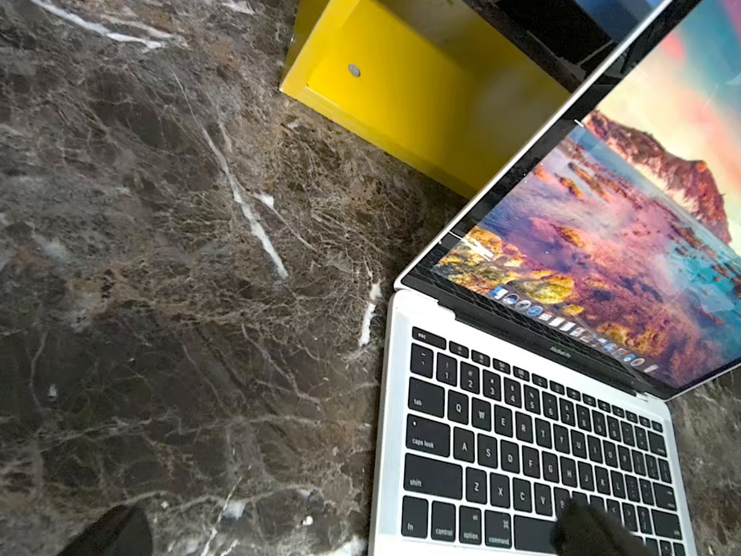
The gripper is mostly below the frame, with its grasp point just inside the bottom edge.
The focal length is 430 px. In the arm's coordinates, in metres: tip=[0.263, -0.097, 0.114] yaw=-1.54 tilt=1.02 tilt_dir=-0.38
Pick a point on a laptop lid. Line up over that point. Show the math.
Laptop lid: pixel (733, 190)
Going straight down, the gripper lands at: (214, 510)
Gap right in the picture ≈ 0.198 m
Gap up in the picture ≈ 0.134 m
Picture right, in the arm's axes = (cos(yaw), sin(yaw)) = (cos(-1.54), sin(-1.54)) = (0.031, -1.000)
Picture up, in the arm's axes = (-sin(yaw), cos(yaw)) = (1.000, 0.031)
Move = gap right * picture right + gap up * picture up = 0.198 * (0.031, -1.000) + 0.134 * (1.000, 0.031) = (0.140, -0.194) m
Target = tip + move = (0.263, -0.097) + (0.140, -0.194) = (0.403, -0.291) m
Length of the move = sqrt(0.140^2 + (-0.194)^2) = 0.239 m
Lined up before moving (within 0.02 m)? 0.239 >= 0.02, so no
